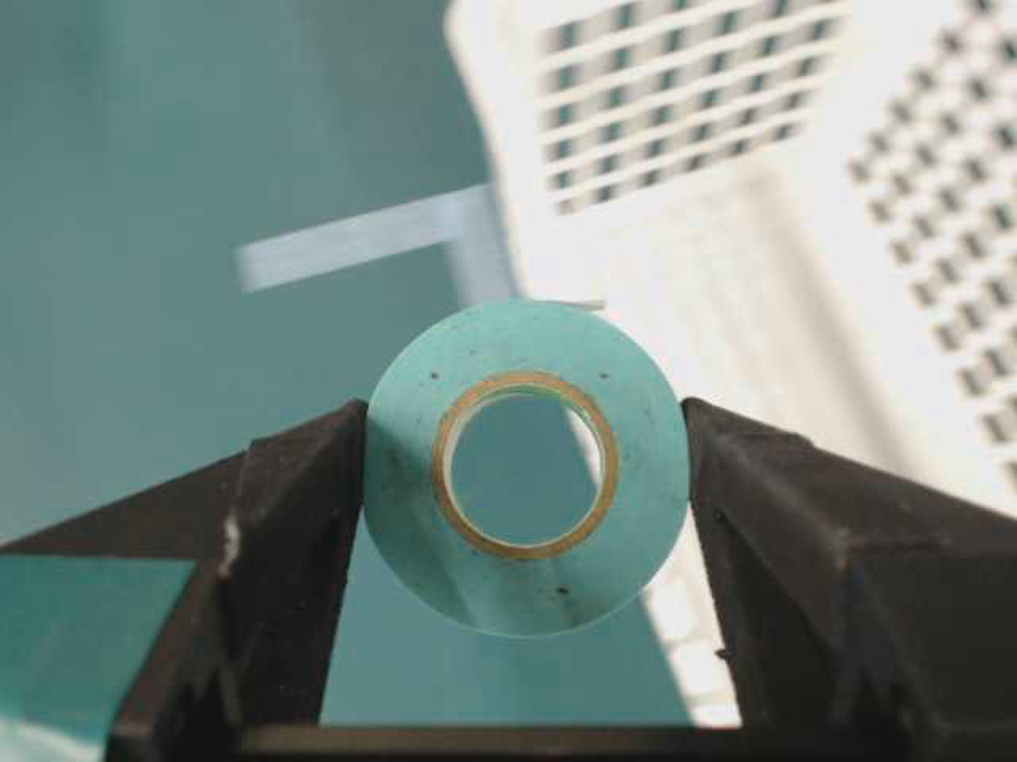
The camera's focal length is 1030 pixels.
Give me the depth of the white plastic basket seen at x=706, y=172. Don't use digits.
thirty-four centimetres

